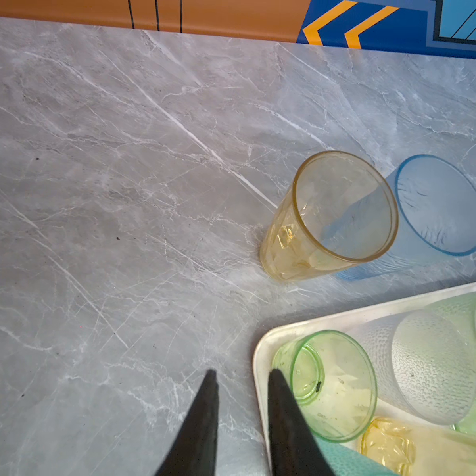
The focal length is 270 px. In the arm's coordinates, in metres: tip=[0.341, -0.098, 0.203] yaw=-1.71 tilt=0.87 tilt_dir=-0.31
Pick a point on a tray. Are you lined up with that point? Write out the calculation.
Tray: pixel (347, 319)
Spot straight below the gripper: (203, 363)
Error right in the image ≈ 0.161 m
Error up in the image ≈ 0.041 m
Image right, in the arm's axes = (cos(yaw), sin(yaw)) = (cos(-1.71), sin(-1.71)) = (-0.139, -0.990)
Image up, in the arm's axes = (-sin(yaw), cos(yaw)) = (0.990, -0.139)
Move = error right * image right + error up * image up = 0.161 * (-0.139, -0.990) + 0.041 * (0.990, -0.139) = (0.018, -0.165) m
New position = tip + move = (0.341, -0.098) + (0.018, -0.165) = (0.359, -0.263) m
Length of the move = sqrt(0.018^2 + (-0.165)^2) = 0.166 m
Lined up (within 0.02 m)? 0.166 >= 0.02, so no
